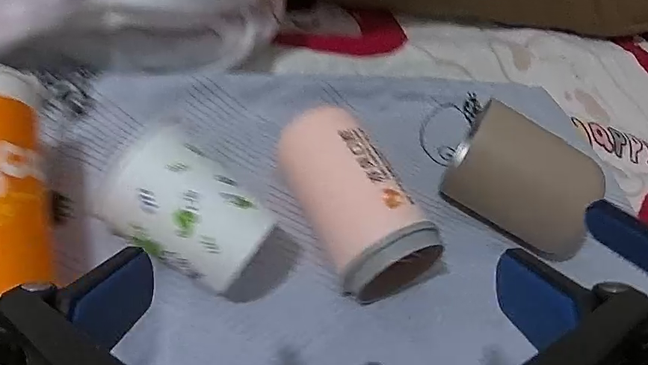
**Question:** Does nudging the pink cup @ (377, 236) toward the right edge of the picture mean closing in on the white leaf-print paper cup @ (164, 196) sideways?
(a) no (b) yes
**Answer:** (a)

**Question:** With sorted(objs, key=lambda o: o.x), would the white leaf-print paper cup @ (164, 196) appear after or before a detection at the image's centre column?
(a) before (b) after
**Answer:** (a)

